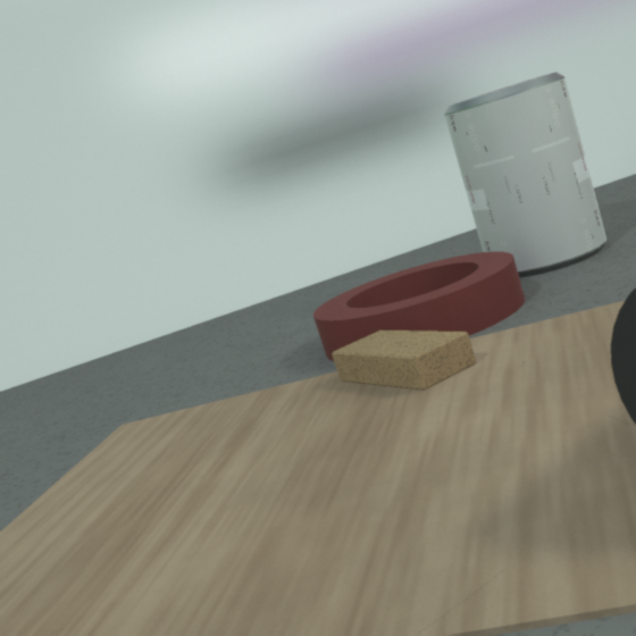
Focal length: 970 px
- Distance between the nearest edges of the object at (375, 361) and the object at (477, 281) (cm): 0.6
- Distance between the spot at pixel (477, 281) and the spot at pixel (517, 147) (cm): 11.0
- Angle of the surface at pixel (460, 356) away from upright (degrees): 0
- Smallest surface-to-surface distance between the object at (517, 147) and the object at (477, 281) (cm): 2.0
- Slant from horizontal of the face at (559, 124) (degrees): 90
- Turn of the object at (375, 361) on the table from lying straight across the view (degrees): 58
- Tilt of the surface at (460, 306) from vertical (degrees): 0
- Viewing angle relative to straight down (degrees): 80
